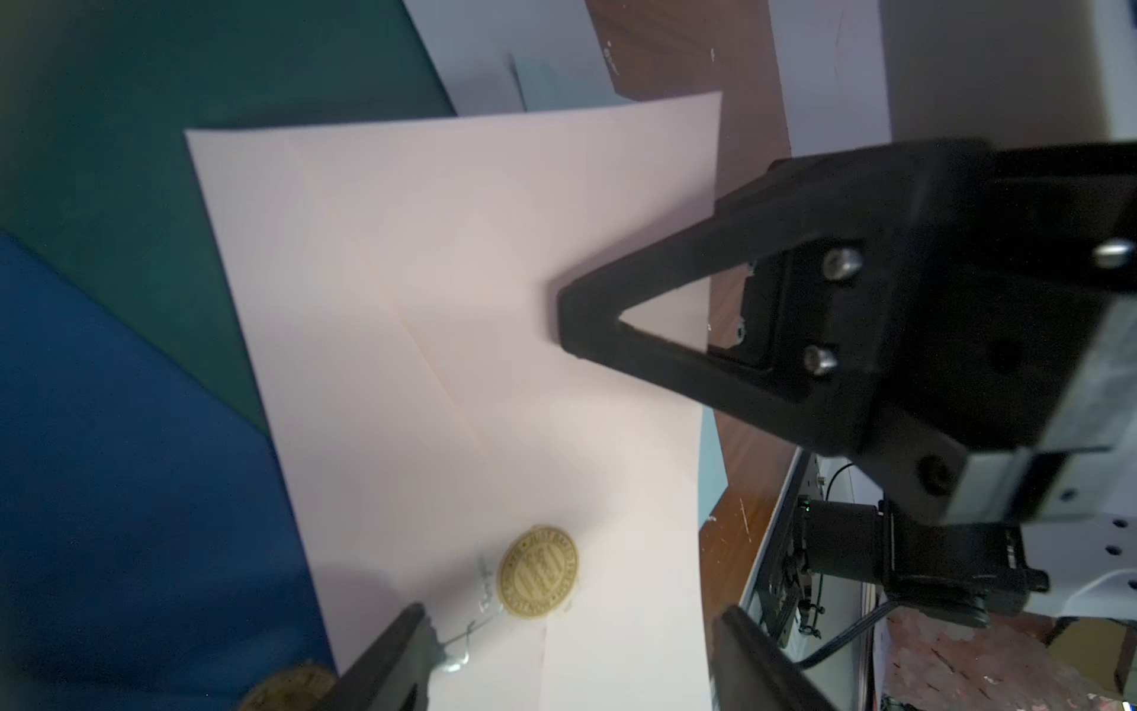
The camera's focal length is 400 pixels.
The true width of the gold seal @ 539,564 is 30 millimeters.
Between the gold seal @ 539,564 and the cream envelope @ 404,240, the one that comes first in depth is the cream envelope.
